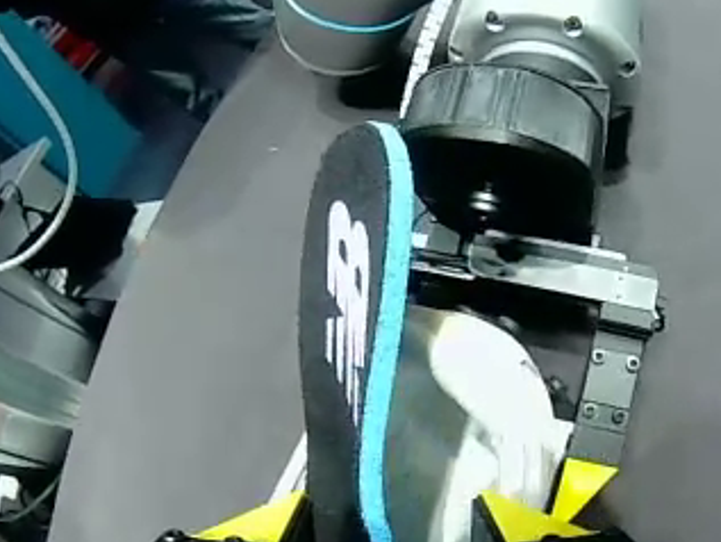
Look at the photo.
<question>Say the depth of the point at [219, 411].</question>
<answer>28.9 cm</answer>
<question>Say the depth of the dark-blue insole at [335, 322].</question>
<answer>11.6 cm</answer>
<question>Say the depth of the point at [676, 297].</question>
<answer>20.2 cm</answer>
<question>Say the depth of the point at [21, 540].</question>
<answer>55.9 cm</answer>
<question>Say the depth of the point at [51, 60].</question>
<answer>201.7 cm</answer>
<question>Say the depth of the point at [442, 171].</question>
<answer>14.6 cm</answer>
